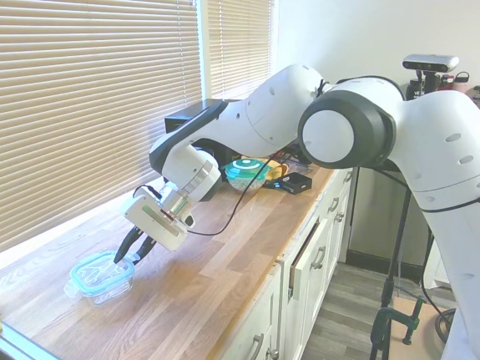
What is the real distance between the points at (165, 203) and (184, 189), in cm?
8.4
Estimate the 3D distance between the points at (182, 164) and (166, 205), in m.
0.132
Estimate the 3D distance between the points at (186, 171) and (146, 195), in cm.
12.5
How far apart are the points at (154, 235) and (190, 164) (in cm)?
22.2
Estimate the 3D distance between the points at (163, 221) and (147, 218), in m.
0.049
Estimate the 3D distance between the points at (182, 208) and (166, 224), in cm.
6.3
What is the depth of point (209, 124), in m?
0.618
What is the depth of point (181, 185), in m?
0.742
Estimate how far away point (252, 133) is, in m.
0.571
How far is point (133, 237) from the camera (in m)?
0.803
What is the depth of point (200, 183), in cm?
73.4
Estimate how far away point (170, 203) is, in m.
0.807
